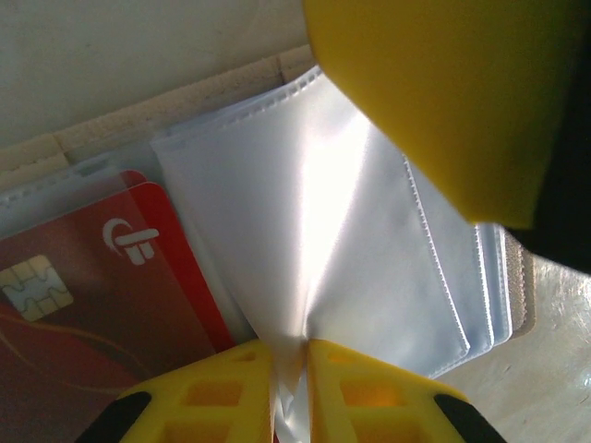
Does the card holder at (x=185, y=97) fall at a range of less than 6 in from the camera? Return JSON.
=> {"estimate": true}
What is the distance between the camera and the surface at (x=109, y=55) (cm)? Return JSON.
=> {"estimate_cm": 6.5}
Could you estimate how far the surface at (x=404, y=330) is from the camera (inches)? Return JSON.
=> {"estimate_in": 4.0}
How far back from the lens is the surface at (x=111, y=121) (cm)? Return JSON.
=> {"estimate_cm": 6.9}
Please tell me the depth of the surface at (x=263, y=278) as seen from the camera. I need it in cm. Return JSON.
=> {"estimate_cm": 8.0}
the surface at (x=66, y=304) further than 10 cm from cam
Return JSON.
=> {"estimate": false}
